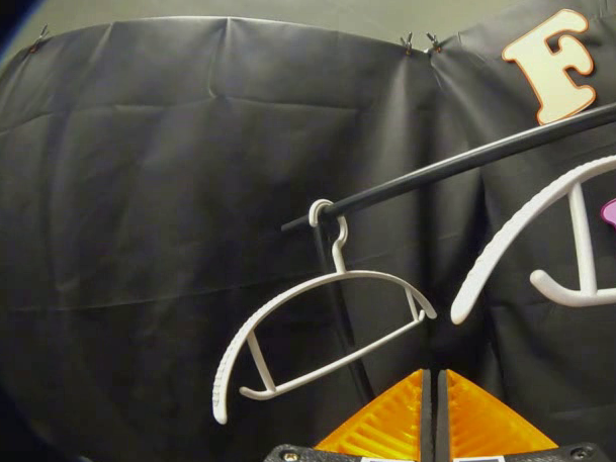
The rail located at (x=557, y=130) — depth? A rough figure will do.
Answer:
About 0.17 m
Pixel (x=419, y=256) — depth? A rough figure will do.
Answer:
About 0.66 m
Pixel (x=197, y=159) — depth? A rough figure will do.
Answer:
About 0.54 m
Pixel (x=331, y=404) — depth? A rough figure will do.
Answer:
About 0.54 m
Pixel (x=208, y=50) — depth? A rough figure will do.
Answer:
About 0.59 m
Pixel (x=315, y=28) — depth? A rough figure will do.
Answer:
About 0.70 m
